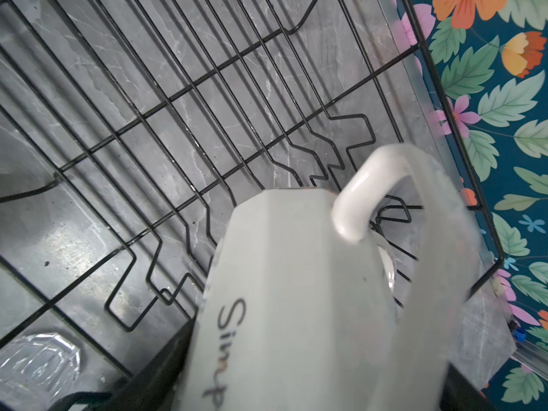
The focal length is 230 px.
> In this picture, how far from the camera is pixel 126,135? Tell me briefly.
The camera is separated from pixel 126,135 by 228 millimetres.
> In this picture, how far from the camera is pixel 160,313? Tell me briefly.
The camera is separated from pixel 160,313 by 260 millimetres.
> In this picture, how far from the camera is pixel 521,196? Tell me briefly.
The camera is separated from pixel 521,196 by 275 millimetres.
